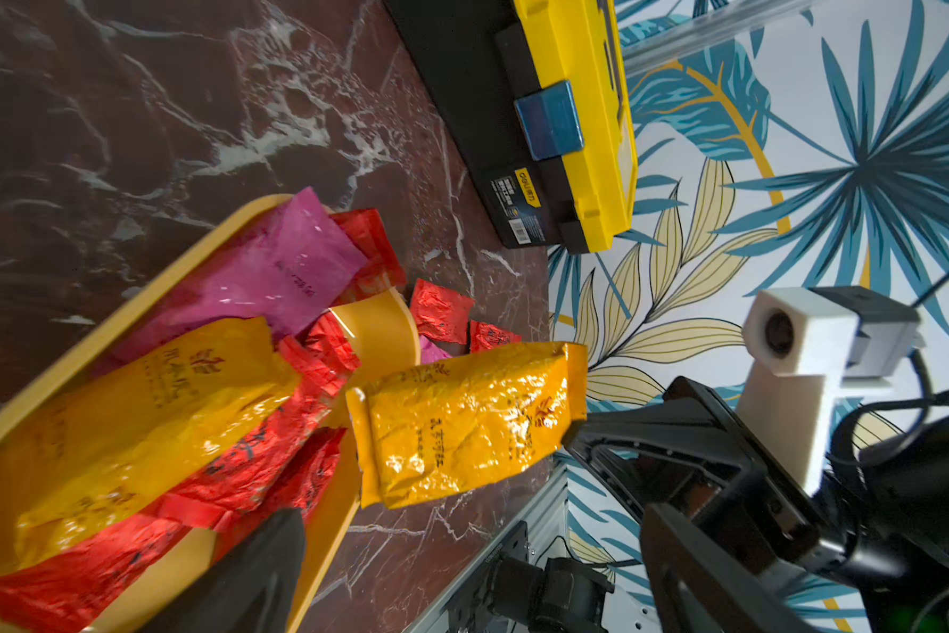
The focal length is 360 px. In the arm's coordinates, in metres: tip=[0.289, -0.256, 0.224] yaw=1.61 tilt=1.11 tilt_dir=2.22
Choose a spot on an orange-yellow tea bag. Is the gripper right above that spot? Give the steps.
Orange-yellow tea bag: pixel (456, 422)
Going straight down, the gripper lands at: (227, 448)
Gap right in the image ~ 0.046 m
Gap up in the image ~ 0.013 m
Image right, in the arm's axes = (cos(yaw), sin(yaw)) = (cos(1.61), sin(1.61)) = (-0.039, 0.999)
Image up, in the arm's axes = (-sin(yaw), cos(yaw)) = (-0.999, -0.039)
Move = gap right * image right + gap up * image up = 0.046 * (-0.039, 0.999) + 0.013 * (-0.999, -0.039) = (-0.015, 0.045) m
Target = tip + move = (0.289, -0.256) + (-0.015, 0.045) = (0.274, -0.211) m
Length of the move = sqrt((-0.015)**2 + 0.045**2) = 0.047 m
Lined up (within 0.02 m)? 0.047 >= 0.02, so no
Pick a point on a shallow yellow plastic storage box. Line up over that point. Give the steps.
Shallow yellow plastic storage box: pixel (378, 322)
Going straight down, the gripper lands at: (227, 448)
Gap right in the image ~ 0.123 m
Gap up in the image ~ 0.060 m
Image right, in the arm's axes = (cos(yaw), sin(yaw)) = (cos(1.61), sin(1.61)) = (-0.039, 0.999)
Image up, in the arm's axes = (-sin(yaw), cos(yaw)) = (-0.999, -0.039)
Move = gap right * image right + gap up * image up = 0.123 * (-0.039, 0.999) + 0.060 * (-0.999, -0.039) = (-0.065, 0.121) m
Target = tip + move = (0.289, -0.256) + (-0.065, 0.121) = (0.224, -0.135) m
Length of the move = sqrt((-0.065)**2 + 0.121**2) = 0.137 m
Lined up already (within 0.02 m)? 0.137 >= 0.02, so no
